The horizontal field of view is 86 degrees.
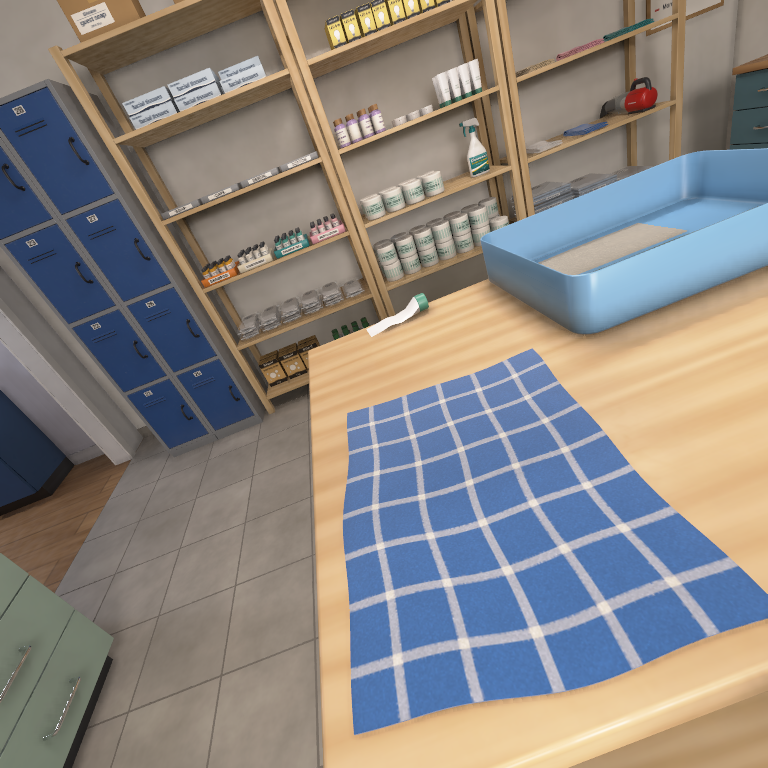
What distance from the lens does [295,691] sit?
1157mm

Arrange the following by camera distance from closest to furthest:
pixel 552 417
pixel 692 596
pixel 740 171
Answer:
pixel 692 596 → pixel 552 417 → pixel 740 171

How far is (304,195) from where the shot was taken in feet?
7.77

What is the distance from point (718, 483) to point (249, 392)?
2.41 metres

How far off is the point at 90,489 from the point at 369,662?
2.92 metres

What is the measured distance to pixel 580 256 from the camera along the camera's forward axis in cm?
77.6

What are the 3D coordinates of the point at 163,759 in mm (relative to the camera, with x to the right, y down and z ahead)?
(-610, 1039, 1126)

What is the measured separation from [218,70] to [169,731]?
8.948 ft

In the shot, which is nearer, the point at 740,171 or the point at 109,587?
the point at 740,171

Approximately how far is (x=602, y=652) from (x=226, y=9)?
2.53m

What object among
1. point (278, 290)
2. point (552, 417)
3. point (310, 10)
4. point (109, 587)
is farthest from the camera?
point (278, 290)

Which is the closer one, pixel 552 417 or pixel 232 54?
pixel 552 417

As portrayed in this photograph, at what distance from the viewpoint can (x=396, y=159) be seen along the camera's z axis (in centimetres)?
236.5

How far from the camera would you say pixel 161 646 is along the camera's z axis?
1428 millimetres

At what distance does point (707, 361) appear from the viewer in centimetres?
44.6

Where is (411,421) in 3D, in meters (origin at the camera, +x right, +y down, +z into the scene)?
(0.036, 0.049, 0.534)

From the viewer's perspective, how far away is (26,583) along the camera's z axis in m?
1.19

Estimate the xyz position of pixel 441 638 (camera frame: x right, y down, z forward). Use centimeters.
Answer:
(4.3, 18.9, 30.3)

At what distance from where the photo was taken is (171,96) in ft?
5.97

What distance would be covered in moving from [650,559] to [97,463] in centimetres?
335.0

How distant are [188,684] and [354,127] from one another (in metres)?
2.34

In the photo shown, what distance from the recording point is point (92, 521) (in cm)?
223.2
